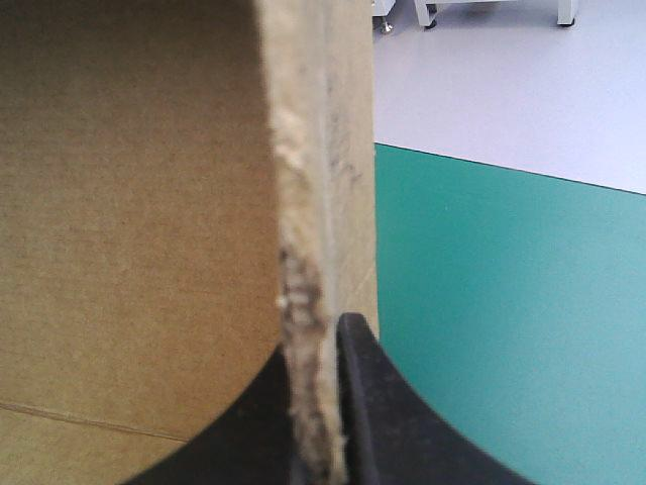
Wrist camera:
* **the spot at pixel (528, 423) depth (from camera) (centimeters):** 42.5
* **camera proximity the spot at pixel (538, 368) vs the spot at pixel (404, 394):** spot at pixel (404, 394)
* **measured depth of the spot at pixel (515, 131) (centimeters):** 140.3
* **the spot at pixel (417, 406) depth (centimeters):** 8.0
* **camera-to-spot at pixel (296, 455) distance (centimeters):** 6.5
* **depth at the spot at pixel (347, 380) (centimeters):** 9.0
